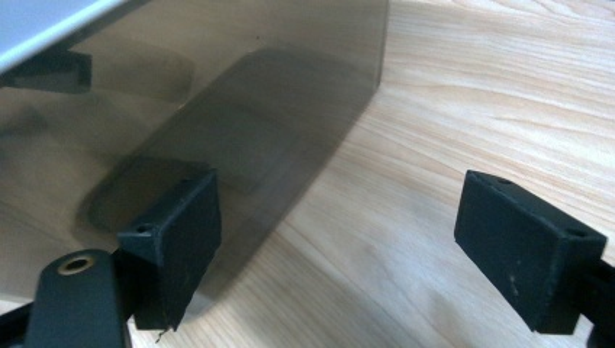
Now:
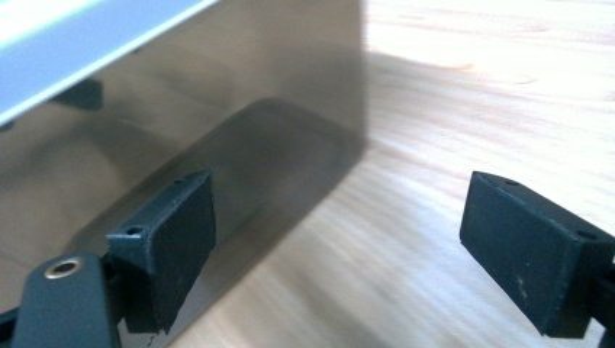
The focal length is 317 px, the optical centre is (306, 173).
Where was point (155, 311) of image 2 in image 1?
on the gripper
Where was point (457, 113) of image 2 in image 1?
out of view
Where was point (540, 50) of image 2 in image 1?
out of view
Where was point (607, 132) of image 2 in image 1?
out of view
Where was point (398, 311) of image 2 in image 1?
out of view
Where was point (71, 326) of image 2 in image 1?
on the gripper
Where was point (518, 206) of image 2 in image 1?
on the gripper
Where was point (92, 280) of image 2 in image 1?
on the gripper
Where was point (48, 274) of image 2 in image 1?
on the gripper
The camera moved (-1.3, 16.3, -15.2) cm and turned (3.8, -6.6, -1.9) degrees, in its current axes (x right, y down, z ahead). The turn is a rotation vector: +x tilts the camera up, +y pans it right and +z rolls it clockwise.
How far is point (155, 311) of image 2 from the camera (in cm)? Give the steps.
Match in image 1: it moves with the camera, so can't triangulate
Depth: about 6.6 cm
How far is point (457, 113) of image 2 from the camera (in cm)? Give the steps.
Match in image 1: out of view, so can't triangulate
Depth: about 20.0 cm
